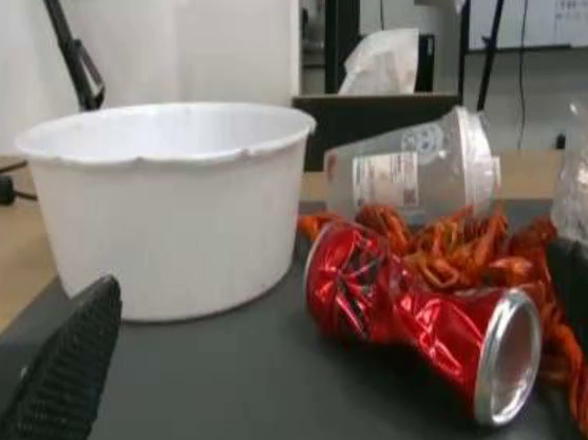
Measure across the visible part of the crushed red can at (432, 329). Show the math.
True size ≈ 13.1 cm
Opposite edges: (304, 277), (536, 371)
Size in pixels = sqrt((536 - 304)^2 + (371 - 277)^2) = 250 px
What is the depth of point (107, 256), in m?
0.332
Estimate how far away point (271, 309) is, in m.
0.364
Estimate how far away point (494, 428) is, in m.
0.252
